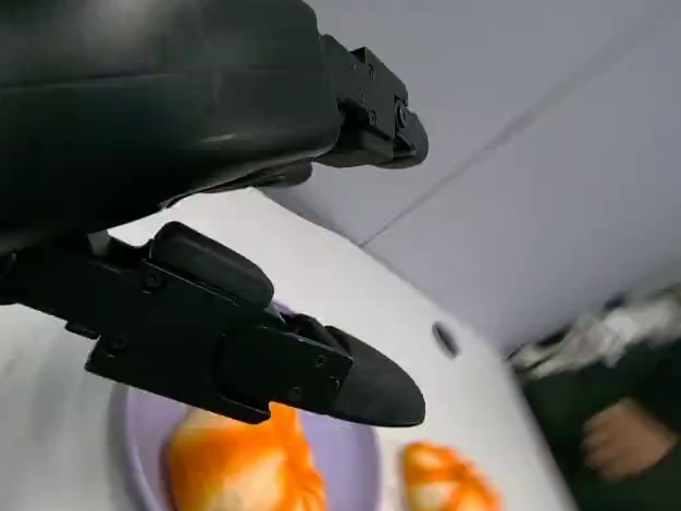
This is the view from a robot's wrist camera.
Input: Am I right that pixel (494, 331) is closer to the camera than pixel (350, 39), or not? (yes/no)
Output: No
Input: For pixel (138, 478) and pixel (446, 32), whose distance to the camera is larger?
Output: Pixel (446, 32)
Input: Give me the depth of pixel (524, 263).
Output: 59.7 cm
